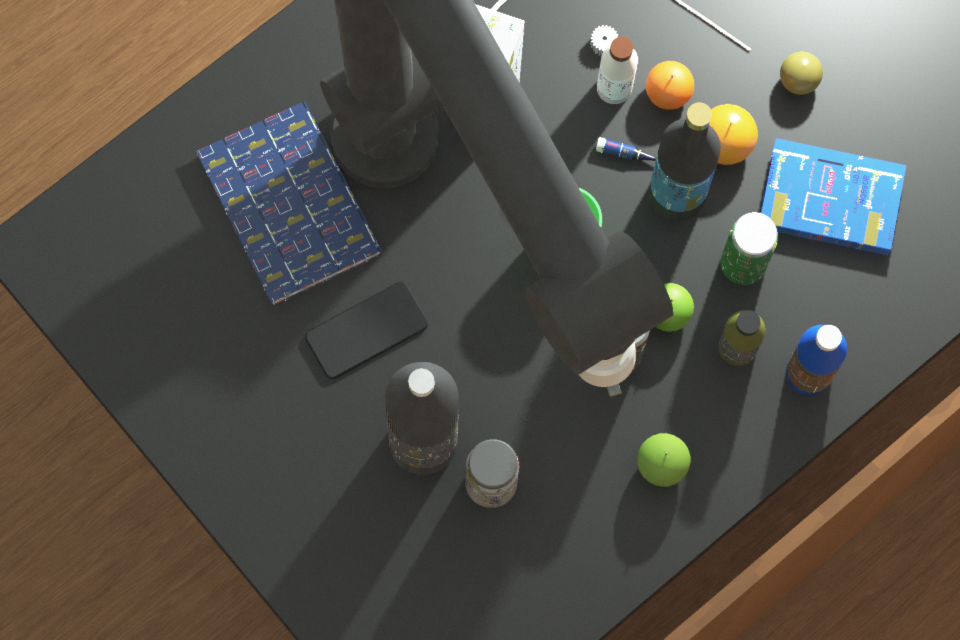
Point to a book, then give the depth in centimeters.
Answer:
[289,203], 329.9 centimeters

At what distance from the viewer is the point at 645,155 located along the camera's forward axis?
332.9 centimetres

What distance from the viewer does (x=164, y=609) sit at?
3.874 m

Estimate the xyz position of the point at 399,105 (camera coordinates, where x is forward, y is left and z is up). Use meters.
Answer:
(3.136, 0.100, 0.267)

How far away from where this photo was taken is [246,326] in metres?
3.272

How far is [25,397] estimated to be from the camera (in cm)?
396.1

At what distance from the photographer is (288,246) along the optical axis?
3283 millimetres

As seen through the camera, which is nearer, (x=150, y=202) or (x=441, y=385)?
(x=441, y=385)

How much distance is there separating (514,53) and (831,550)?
3.400ft

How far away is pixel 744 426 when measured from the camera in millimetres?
3245

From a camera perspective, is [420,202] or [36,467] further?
[36,467]

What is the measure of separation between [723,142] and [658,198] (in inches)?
4.43

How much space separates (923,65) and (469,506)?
33.79 inches

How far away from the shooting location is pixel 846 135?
11.009ft

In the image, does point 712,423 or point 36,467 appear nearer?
point 712,423

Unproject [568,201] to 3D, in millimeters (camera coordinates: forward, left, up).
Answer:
(2624, -92, 123)

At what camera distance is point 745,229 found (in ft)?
10.431

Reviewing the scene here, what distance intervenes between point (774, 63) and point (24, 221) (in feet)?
3.342
